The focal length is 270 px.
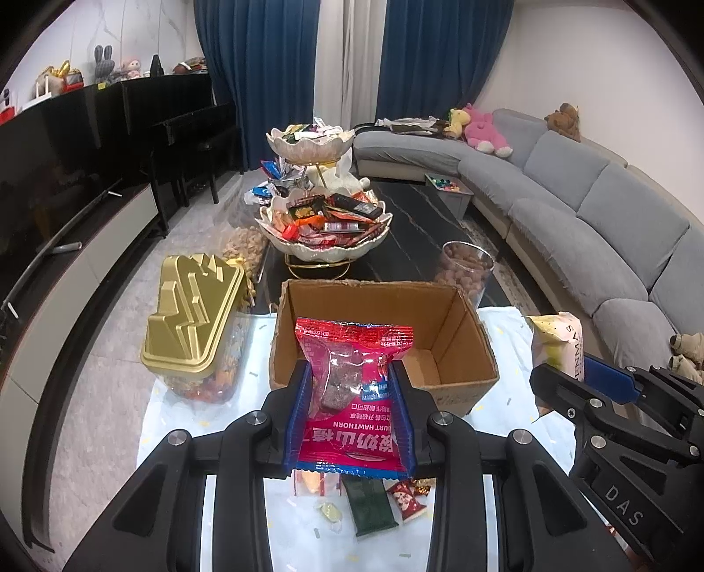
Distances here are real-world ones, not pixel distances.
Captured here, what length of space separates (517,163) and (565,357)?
90.16 inches

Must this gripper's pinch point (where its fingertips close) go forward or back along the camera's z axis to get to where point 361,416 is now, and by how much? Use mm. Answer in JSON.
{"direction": "back", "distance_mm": 27}

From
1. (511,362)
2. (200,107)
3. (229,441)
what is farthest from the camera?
(200,107)

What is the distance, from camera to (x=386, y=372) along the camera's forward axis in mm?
113

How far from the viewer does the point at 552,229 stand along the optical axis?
87.0 cm

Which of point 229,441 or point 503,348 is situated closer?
point 229,441

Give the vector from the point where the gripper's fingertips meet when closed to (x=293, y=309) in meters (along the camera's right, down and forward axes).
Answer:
(-0.074, -0.021, 0.228)

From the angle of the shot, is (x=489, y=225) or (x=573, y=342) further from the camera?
(x=489, y=225)

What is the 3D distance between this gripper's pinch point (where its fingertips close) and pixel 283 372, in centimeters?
16.4

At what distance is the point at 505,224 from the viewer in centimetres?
123.0

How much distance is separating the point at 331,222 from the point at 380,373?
430 millimetres

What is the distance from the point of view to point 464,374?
1.051 feet

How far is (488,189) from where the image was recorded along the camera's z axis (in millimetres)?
1310

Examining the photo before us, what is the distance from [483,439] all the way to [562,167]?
6.717 ft

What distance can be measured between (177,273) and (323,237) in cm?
28.0

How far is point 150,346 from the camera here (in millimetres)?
284

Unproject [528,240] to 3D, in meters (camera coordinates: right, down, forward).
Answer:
(0.816, -0.264, 1.013)

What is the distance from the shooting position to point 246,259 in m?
0.572

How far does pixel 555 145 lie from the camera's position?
1282 millimetres

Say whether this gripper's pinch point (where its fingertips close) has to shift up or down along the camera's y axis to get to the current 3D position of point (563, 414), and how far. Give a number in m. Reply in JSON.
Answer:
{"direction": "down", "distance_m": 0.020}

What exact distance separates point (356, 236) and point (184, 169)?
5.611 feet

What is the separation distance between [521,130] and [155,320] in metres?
2.599

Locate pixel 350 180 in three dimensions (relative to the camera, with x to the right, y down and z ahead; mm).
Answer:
(4, -353, 754)

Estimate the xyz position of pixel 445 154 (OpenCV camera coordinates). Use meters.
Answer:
(0.676, -1.013, 1.622)

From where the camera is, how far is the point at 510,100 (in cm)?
182.4

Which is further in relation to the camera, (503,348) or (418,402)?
(503,348)

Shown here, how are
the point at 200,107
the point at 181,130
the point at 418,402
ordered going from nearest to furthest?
the point at 418,402
the point at 181,130
the point at 200,107
